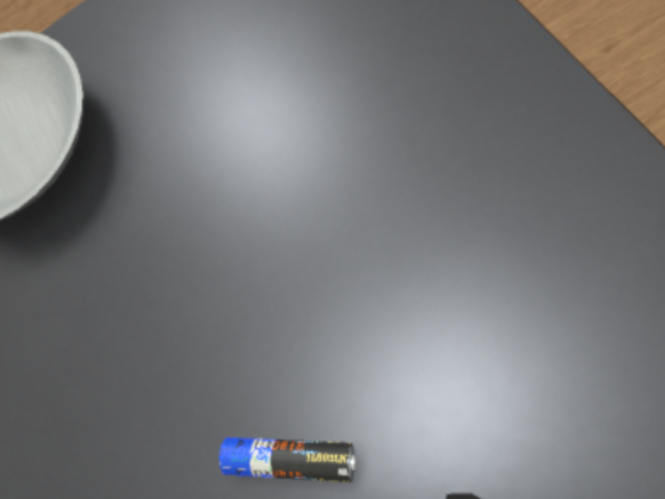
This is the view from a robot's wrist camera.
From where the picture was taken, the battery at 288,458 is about 8.7 inches away.
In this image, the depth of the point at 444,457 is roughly 8.8 inches.
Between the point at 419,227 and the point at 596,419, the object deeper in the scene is the point at 419,227.
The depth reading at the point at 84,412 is 10.3 inches.
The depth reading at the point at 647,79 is 49.3 inches.
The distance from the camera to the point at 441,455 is 8.8 inches.
